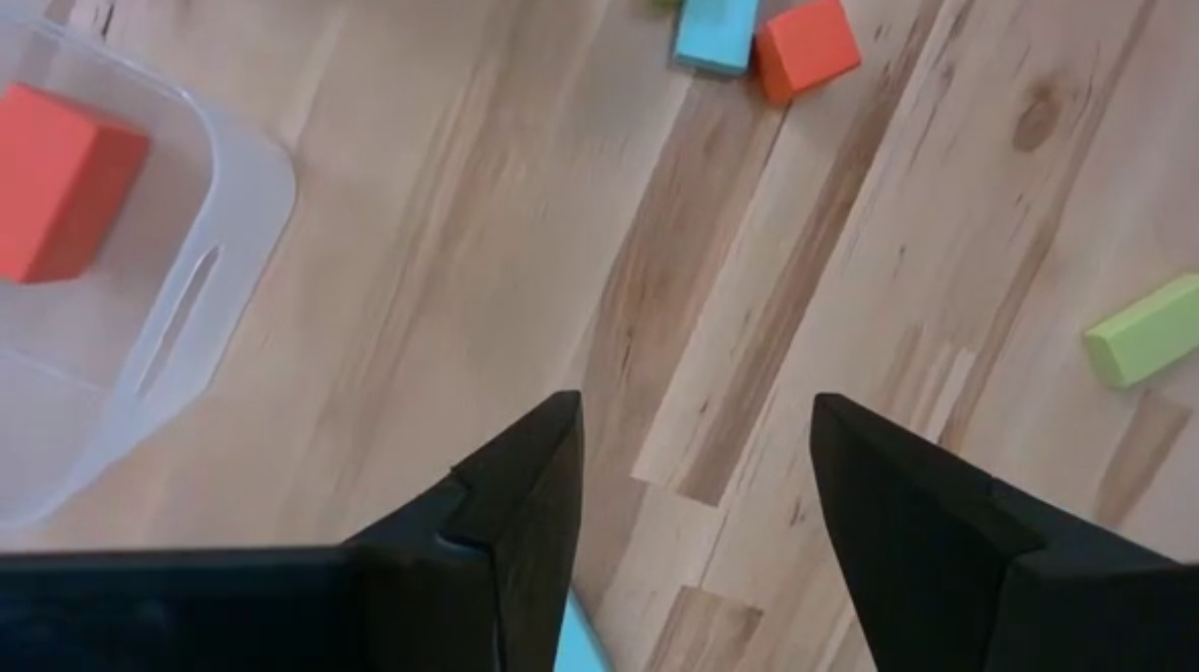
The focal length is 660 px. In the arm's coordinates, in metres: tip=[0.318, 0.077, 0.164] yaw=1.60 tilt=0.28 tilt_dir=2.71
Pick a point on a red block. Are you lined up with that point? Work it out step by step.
Red block: pixel (66, 181)
Going straight down, the gripper lands at: (627, 316)
Offset right in the picture ≈ -0.193 m
Offset up in the picture ≈ 0.053 m
Picture right, in the arm's axes = (cos(yaw), sin(yaw)) = (cos(1.60), sin(1.60)) = (-0.029, 1.000)
Picture up, in the arm's axes = (-sin(yaw), cos(yaw)) = (-1.000, -0.029)
Move = offset right × picture right + offset up × picture up = -0.193 × (-0.029, 1.000) + 0.053 × (-1.000, -0.029) = (-0.047, -0.195) m
Target = tip + move = (0.318, 0.077) + (-0.047, -0.195) = (0.271, -0.118) m
Length of the move = √((-0.047)² + (-0.195)²) = 0.201 m
Lined up (within 0.02 m)? 0.201 ≥ 0.02, so no
